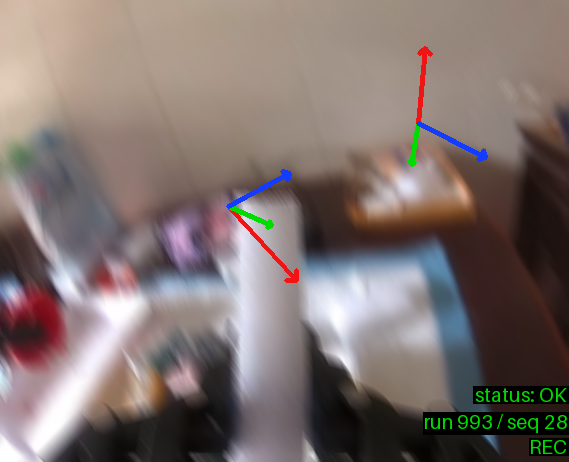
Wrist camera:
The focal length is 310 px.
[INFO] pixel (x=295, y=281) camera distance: 95 millimeters
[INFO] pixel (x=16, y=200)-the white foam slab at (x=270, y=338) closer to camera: the white foam slab at (x=270, y=338)
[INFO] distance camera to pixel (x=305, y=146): 757 millimeters
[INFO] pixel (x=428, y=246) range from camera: 412 millimeters
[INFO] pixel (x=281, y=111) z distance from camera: 717 millimeters
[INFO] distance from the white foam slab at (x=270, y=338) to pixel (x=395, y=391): 231 millimeters
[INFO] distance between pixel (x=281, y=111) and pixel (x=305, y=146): 110 millimeters
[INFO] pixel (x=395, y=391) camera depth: 249 millimeters
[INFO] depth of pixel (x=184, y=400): 67 millimeters
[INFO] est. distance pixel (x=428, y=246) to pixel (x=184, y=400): 417 millimeters
